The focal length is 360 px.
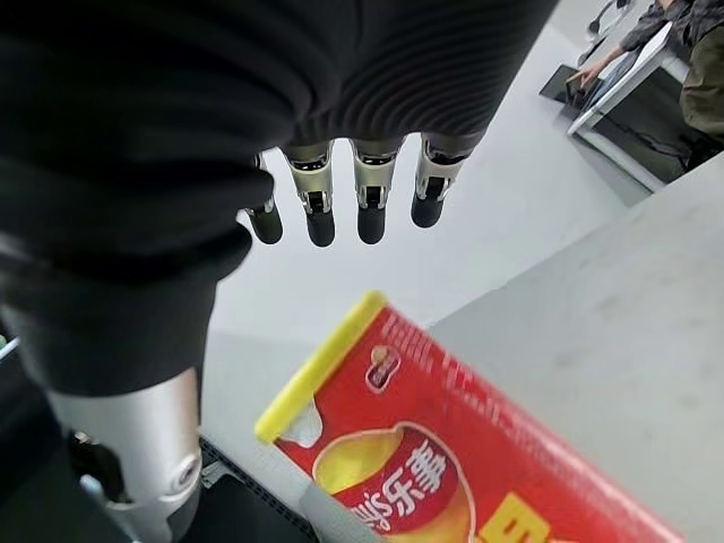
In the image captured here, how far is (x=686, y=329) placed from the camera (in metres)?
0.29

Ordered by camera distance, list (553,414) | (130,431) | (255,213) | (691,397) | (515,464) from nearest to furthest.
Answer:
(130,431) < (515,464) < (255,213) < (691,397) < (553,414)

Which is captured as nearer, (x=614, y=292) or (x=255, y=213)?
(x=255, y=213)

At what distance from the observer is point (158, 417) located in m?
0.06

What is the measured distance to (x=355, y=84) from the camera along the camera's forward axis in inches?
2.69

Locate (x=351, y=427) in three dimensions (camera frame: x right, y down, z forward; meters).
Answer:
(0.002, 0.038, 0.099)

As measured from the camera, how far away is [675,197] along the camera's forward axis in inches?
17.29

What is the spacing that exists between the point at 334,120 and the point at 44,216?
56mm

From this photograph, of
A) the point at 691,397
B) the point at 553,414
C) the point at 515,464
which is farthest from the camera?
the point at 553,414

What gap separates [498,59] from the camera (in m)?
0.07

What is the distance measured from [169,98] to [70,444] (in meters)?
0.06

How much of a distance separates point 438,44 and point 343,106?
2.1 cm

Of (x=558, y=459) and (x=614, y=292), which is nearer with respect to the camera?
(x=558, y=459)

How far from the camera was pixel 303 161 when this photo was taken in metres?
0.12

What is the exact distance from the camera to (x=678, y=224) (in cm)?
39.7

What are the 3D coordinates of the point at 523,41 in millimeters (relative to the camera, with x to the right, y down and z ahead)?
(31, -44, 63)

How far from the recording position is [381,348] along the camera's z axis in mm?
103

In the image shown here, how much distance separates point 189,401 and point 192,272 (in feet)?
0.09

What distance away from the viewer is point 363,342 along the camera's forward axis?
103 millimetres

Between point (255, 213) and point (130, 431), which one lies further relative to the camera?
point (255, 213)

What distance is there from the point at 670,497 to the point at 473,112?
0.880 feet

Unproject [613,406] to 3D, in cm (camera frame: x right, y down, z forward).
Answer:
(22.2, 9.7, 29.8)
